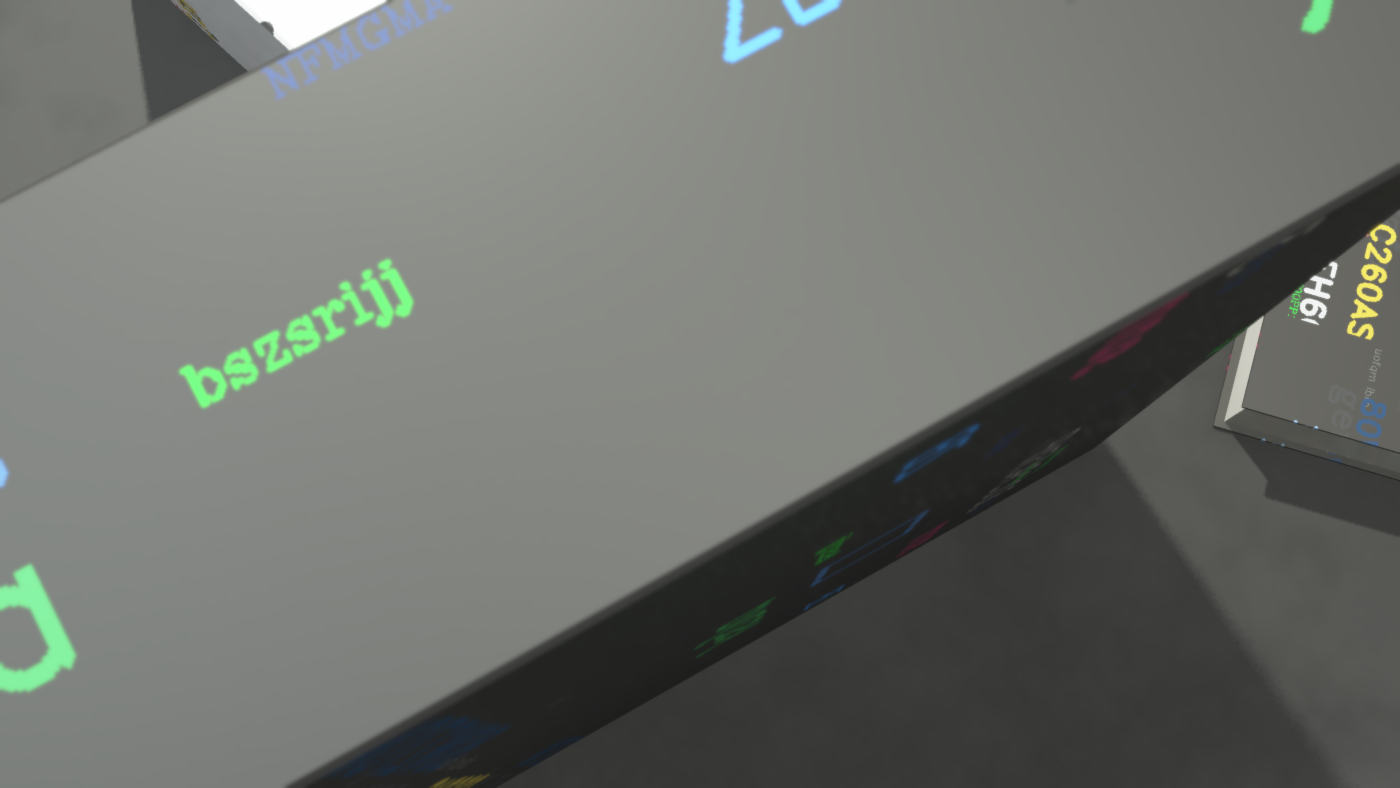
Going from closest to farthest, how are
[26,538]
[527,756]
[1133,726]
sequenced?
1. [26,538]
2. [527,756]
3. [1133,726]

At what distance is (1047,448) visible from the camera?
11.30 inches

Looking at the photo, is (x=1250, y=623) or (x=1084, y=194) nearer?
(x=1084, y=194)

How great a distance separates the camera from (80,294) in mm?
168

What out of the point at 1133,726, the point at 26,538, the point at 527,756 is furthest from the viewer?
the point at 1133,726

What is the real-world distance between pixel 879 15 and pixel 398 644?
0.245 feet

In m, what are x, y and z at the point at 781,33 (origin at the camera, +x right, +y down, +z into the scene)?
(0.008, -0.035, 0.173)

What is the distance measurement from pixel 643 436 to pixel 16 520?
0.06 metres

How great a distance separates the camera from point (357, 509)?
0.16 metres

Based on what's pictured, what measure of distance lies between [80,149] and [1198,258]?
0.29 metres

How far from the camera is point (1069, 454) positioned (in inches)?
13.62

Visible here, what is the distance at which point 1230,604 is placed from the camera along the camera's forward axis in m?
0.38

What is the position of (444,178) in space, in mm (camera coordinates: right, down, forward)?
(-24, -20, 170)

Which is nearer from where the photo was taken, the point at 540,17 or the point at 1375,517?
the point at 540,17

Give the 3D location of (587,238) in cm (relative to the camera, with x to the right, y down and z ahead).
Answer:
(-1.1, -1.5, 16.9)

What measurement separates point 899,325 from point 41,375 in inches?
3.13

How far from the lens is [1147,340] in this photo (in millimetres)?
196

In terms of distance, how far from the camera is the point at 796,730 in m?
0.37

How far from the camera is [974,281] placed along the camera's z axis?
0.551 ft

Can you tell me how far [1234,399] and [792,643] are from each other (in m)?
0.11

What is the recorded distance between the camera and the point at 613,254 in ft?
0.55

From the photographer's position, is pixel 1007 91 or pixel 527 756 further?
pixel 527 756

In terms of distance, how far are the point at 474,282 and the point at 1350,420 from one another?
0.804 ft
